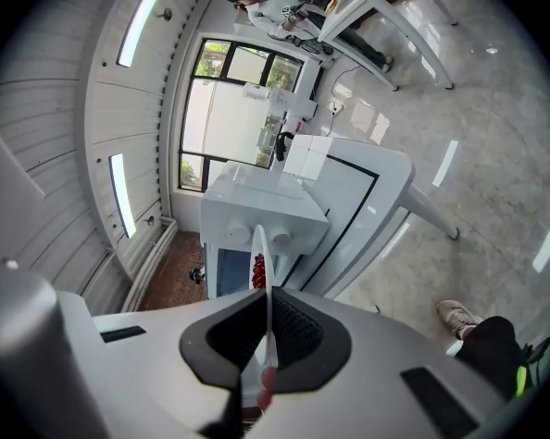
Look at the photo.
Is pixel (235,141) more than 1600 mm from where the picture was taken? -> Yes.
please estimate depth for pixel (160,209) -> 294.2 cm.
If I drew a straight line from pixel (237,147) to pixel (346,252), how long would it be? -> 335.6 cm.
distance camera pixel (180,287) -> 226.6 cm.
